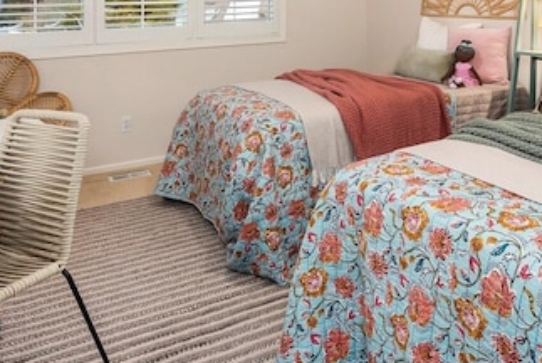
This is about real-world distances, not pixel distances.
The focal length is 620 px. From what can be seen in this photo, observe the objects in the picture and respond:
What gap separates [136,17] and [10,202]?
9.49 feet

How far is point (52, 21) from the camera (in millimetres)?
4548

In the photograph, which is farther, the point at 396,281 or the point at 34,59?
the point at 34,59

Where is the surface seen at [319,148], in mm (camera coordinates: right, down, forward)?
(254, -171, 3151)

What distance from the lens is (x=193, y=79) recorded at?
16.8 feet

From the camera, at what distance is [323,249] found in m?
2.12

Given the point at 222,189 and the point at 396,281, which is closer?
the point at 396,281

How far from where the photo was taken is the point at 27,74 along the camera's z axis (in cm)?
442

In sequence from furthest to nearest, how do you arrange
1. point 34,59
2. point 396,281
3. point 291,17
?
point 291,17 > point 34,59 > point 396,281

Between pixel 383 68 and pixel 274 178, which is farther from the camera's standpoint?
pixel 383 68

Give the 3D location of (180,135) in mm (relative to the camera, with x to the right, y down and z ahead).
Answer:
(-582, -306, 4035)

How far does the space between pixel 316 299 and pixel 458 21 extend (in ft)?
10.8

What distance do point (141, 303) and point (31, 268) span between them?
0.82 metres

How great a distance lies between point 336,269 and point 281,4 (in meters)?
3.73

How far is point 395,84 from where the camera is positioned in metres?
3.83

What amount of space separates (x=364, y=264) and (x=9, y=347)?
4.78 feet

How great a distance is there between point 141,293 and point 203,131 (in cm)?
116

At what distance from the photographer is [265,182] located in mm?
3024

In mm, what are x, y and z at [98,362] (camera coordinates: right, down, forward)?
(-632, 660, 2381)

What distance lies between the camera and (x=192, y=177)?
4005 millimetres

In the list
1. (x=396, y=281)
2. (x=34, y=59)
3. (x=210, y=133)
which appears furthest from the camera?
(x=34, y=59)

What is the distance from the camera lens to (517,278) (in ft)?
4.79

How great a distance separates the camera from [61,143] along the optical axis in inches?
85.2
